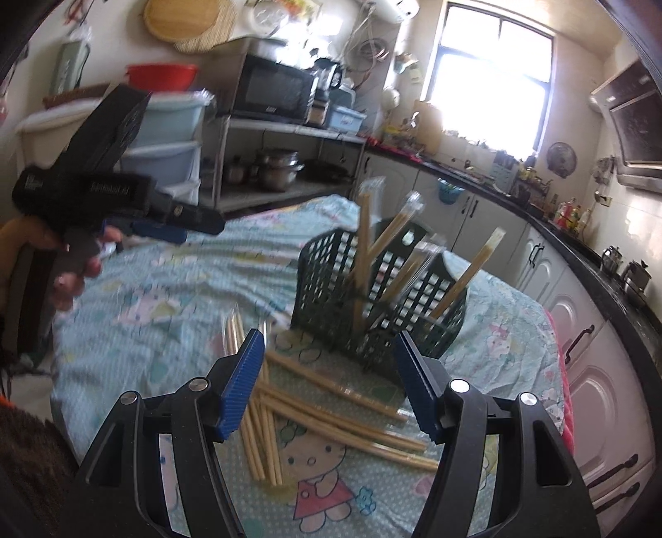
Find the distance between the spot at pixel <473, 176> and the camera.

1.60 metres

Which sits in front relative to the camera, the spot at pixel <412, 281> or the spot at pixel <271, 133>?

the spot at pixel <412, 281>

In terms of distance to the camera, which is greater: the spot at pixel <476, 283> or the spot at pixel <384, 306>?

the spot at pixel <476, 283>

